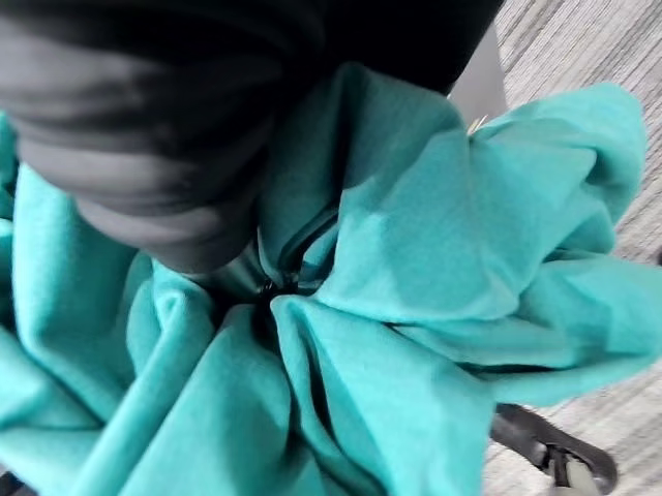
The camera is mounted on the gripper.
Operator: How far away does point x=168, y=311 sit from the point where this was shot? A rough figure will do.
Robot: Close to 7 centimeters.
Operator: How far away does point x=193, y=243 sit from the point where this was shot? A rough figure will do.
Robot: Close to 6 centimeters.
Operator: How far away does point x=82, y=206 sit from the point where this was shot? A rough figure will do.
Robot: Close to 6 centimeters.
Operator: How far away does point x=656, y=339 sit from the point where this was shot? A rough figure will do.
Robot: Close to 7 centimeters.
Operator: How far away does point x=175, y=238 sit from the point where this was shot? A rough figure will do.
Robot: Close to 6 centimeters.
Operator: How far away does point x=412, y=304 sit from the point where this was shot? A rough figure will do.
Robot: Close to 7 centimeters.
